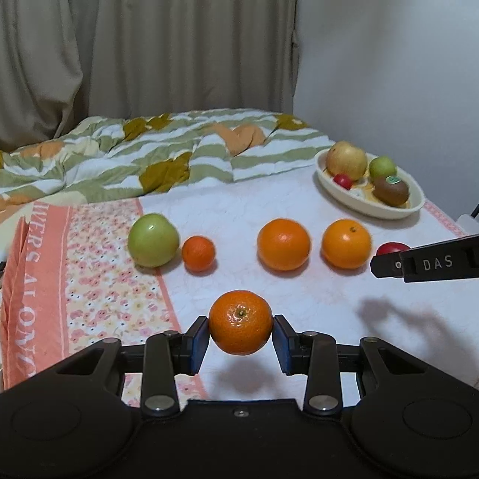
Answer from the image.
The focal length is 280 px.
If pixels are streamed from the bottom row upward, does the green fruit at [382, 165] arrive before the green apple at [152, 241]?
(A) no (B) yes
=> (A)
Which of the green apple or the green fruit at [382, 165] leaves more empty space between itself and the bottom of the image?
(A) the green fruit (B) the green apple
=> (A)
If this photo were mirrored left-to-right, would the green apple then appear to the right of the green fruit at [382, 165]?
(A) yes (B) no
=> (A)
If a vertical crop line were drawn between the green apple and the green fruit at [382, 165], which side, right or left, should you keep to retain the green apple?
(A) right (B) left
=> (B)
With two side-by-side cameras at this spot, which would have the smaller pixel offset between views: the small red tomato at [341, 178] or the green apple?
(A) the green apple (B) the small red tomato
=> (B)
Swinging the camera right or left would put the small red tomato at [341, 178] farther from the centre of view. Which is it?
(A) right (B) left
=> (B)
